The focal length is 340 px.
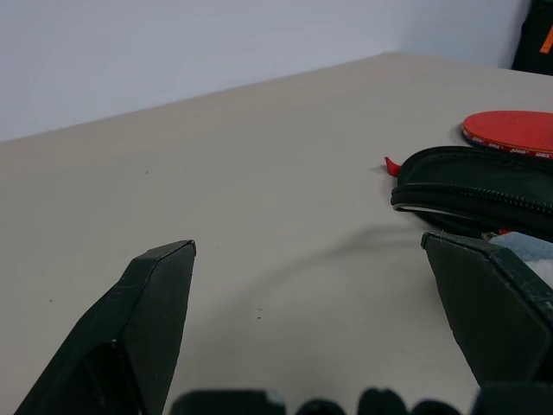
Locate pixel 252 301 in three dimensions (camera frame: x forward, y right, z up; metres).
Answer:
(0.201, -0.013, -0.053)

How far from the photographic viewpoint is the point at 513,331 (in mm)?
66

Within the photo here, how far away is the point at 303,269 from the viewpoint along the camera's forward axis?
0.736ft

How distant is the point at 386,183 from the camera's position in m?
0.310

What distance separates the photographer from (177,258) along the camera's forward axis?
91 mm

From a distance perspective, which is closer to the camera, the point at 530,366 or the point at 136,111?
the point at 530,366

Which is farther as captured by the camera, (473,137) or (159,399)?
(473,137)

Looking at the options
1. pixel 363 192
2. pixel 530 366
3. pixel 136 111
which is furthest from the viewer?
pixel 136 111

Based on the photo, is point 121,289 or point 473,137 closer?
point 121,289

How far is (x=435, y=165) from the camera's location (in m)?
0.270

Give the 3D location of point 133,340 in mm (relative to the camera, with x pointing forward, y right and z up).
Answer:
(64, -27, -24)

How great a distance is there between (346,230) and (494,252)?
18.0 centimetres

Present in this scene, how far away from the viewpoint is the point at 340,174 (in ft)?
1.078

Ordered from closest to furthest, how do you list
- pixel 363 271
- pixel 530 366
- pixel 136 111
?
pixel 530 366
pixel 363 271
pixel 136 111

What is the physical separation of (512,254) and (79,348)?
90 mm

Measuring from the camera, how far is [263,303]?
19.9 cm

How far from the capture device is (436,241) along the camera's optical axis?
100 mm

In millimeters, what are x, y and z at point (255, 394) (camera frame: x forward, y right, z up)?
(51, -3, -27)

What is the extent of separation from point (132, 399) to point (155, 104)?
57.8 centimetres

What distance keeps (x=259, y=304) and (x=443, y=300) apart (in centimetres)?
12.1

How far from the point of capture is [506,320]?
0.068m

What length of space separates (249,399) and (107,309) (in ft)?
0.110
